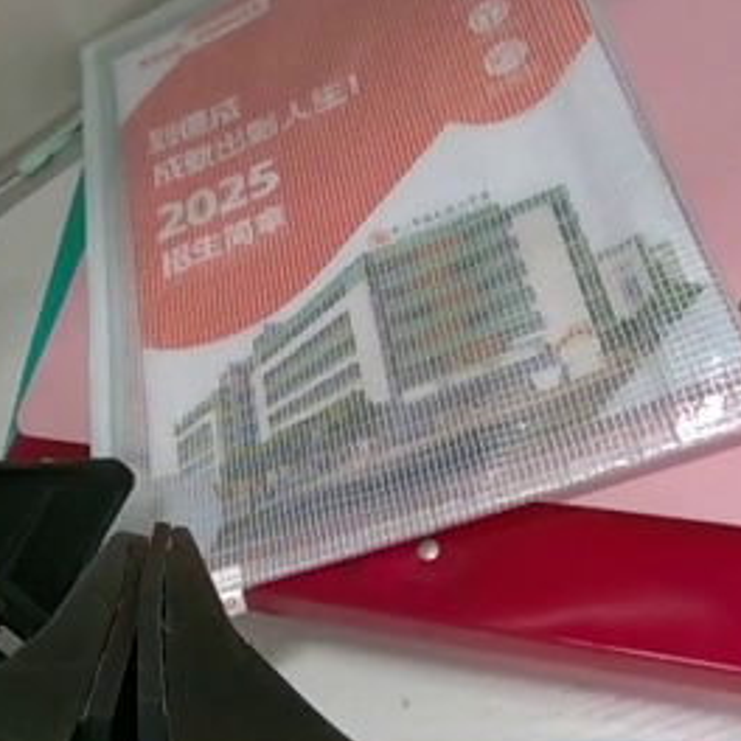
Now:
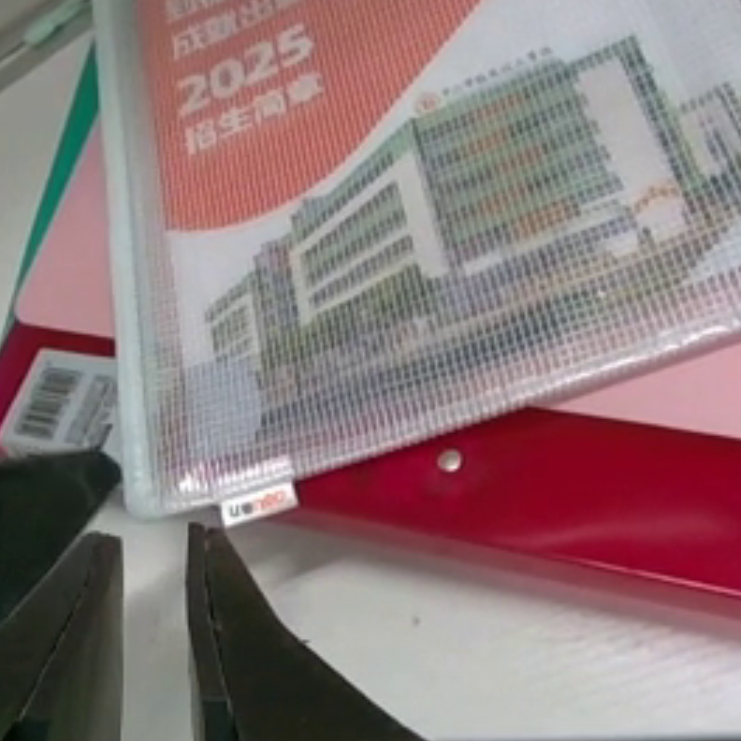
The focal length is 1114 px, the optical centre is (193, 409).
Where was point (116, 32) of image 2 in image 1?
[104, 159]
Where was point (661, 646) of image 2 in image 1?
[633, 718]
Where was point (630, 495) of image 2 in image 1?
[594, 575]
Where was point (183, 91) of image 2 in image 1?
[162, 217]
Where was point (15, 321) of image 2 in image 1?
[17, 430]
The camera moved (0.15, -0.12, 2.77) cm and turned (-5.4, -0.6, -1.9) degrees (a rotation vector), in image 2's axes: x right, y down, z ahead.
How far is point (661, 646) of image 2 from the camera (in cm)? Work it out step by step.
In image 1: (633, 718)
Lens distortion: small
Without the rotation = (633, 718) rotated by (5.4, 0.6, 1.9) degrees = (628, 623)
Parallax in x = 628 − 661 = -33 px
Pixels from centre = 628 − 193 = 435 px
Depth = (focal length × move right − pixels from centre × move ahead) / parallax = (1114 × 0.15 − 435 × 2.77) / (-33) = (167.1 − 1204.95) / (-33) = -1037.85 / (-33) = 31.4 cm
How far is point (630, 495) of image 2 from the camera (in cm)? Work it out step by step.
In image 1: (594, 575)
Lens distortion: small
Without the rotation = (594, 575) rotated by (5.4, 0.6, 1.9) degrees = (599, 483)
Parallax in x = 599 − 630 = -31 px
Pixels from centre = 599 − 193 = 406 px
Depth = (focal length × move right − pixels from centre × move ahead) / parallax = (1114 × 0.15 − 406 × 2.77) / (-31) = (167.1 − 1124.62) / (-31) = -957.52 / (-31) = 30.9 cm
